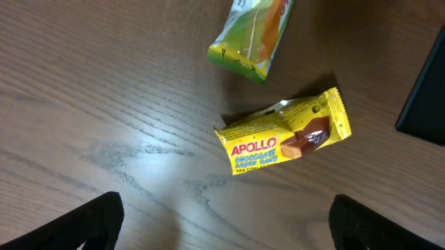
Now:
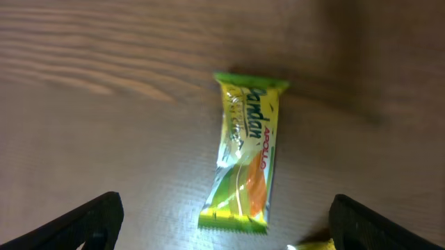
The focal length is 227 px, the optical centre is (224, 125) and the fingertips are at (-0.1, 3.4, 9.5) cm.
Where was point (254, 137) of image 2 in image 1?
out of view
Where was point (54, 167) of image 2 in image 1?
out of view
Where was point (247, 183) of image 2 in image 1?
[265, 23]
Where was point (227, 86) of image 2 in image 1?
out of view
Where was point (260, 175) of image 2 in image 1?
[277, 19]
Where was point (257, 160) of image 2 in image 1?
[279, 3]
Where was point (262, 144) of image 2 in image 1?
out of view
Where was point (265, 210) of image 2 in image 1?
[269, 61]
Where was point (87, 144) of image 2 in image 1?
out of view
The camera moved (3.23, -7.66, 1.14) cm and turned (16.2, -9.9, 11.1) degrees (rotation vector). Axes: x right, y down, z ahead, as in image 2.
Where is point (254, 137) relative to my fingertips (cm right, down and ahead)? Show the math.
Same point in image 1: out of view, so can't triangulate
Estimated depth ≈ 16.7 cm
Right of the camera = (x − centre x) × depth ÷ focal length = (254 − 224) × 16.7 ÷ 227 = 2.2 cm
Down from the camera = (y − centre y) × depth ÷ focal length = (137 − 125) × 16.7 ÷ 227 = 0.9 cm
Offset = (right, down, depth) − fingertips = (2.2, 0.9, 16.7) − (-0.1, 3.4, 9.5) = (2.3, -2.5, 7.2) cm
Would closing now pinch that exact spot? no
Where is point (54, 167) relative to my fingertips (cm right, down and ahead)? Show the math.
Same point in image 1: out of view, so can't triangulate
Estimated depth ≈ 22.3 cm
Right of the camera ≈ -17.0 cm
Down from the camera ≈ 4.2 cm
Offset = (right, down, depth) − fingertips = (-17.0, 4.2, 22.3) − (-0.1, 3.4, 9.5) = (-16.9, 0.8, 12.8) cm
Would closing now pinch that exact spot? no
